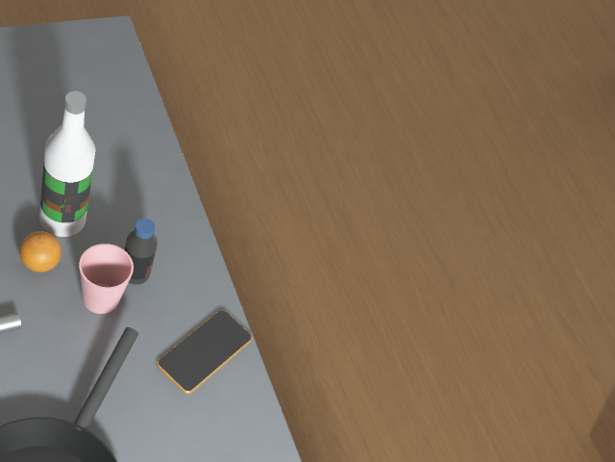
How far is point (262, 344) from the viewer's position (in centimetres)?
283.6

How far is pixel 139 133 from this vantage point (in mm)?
1969

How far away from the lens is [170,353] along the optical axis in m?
1.721

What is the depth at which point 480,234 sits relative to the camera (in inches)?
127.19

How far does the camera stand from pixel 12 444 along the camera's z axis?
1569 millimetres

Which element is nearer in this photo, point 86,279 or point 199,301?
point 86,279

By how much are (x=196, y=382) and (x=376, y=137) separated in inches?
69.74

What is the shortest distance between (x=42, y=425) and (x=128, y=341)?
0.175 m

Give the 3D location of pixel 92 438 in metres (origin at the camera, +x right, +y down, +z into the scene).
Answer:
(-0.309, 0.298, 1.574)

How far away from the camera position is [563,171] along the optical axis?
3463 mm

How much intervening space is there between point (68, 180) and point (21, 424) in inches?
14.82

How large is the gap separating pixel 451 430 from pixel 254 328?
57.4 centimetres

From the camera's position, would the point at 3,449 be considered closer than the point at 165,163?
Yes

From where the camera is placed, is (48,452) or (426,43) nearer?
(48,452)

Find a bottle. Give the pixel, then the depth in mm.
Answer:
[67, 171], 1665 mm

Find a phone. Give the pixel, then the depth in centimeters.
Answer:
(204, 351), 173.7 centimeters

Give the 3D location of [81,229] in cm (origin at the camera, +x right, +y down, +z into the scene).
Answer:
(-37.7, -0.2, 182.0)

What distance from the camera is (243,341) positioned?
69.52 inches

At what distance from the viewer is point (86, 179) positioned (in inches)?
67.06
